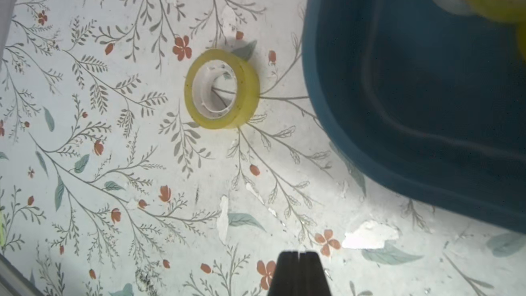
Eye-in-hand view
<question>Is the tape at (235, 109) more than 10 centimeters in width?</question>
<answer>No</answer>
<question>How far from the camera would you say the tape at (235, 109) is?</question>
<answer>16.8 centimeters</answer>
